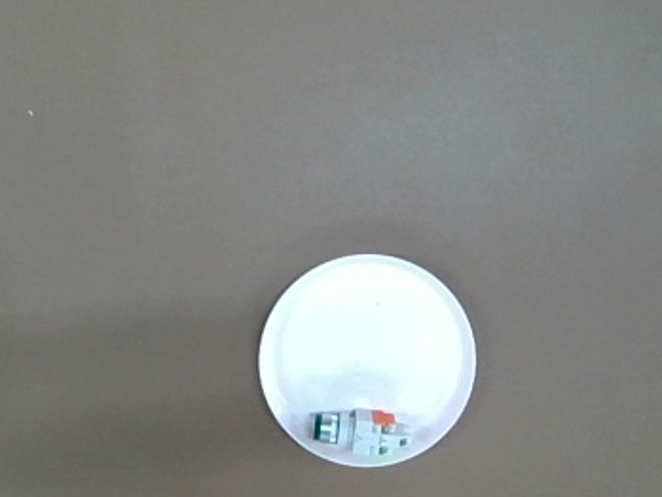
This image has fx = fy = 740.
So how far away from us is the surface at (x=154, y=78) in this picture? Somewhere near 628 mm.
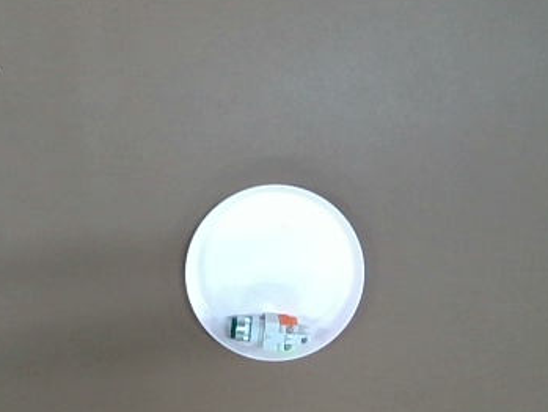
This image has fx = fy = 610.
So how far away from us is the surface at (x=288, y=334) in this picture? Somewhere near 626 mm.
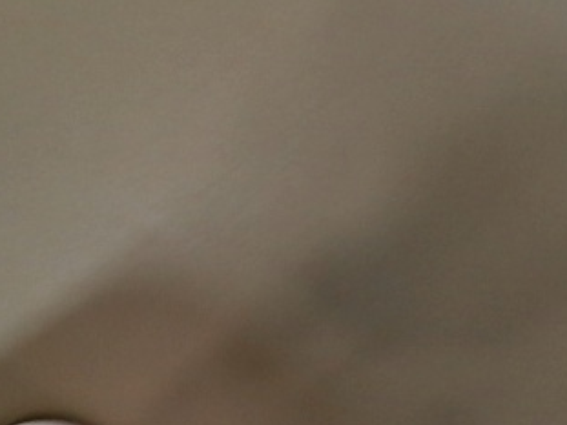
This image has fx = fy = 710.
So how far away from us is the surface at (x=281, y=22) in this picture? Somewhere near 280 mm.
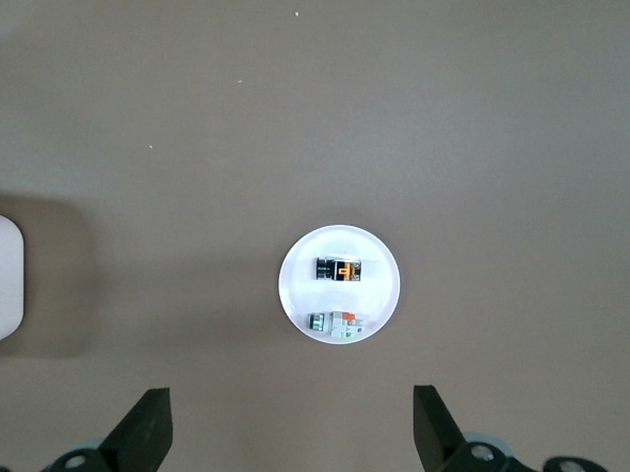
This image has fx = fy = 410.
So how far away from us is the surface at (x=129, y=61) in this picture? Somewhere near 623 mm.
